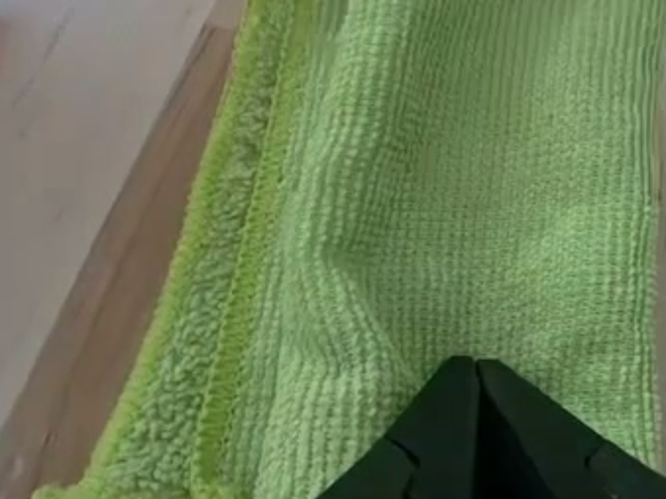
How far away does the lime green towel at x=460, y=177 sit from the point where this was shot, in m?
approx. 0.116 m
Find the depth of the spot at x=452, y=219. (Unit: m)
approx. 0.113 m
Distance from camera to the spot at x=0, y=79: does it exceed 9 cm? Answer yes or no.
yes
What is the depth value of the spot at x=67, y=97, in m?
approx. 0.128 m
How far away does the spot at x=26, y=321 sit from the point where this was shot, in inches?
approx. 4.3 in
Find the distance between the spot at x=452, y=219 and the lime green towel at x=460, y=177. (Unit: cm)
approx. 0.9 cm
